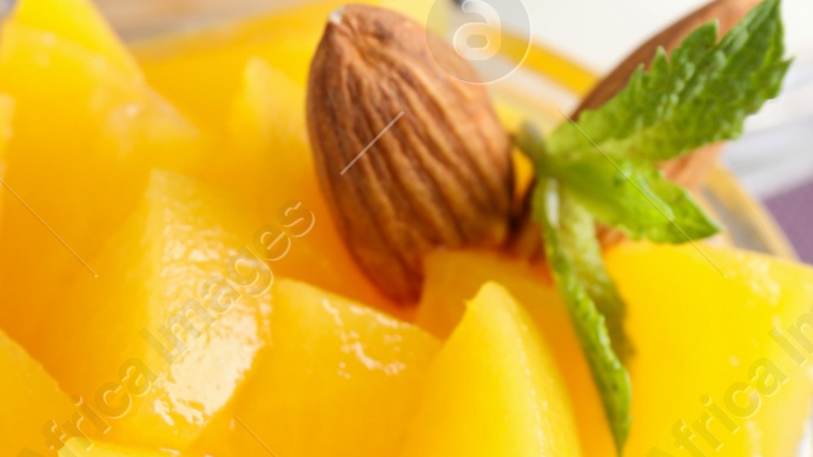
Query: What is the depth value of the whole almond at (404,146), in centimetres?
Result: Close to 27 centimetres.
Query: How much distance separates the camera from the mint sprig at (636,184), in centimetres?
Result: The camera is 27 centimetres from the mint sprig at (636,184).
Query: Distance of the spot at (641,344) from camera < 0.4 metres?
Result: Yes.
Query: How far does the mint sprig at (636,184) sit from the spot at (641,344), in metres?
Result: Looks like 0.01 metres.
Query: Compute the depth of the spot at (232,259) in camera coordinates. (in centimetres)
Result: 27 centimetres from the camera.
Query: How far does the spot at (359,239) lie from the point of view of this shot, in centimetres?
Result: Roughly 27 centimetres from the viewpoint.
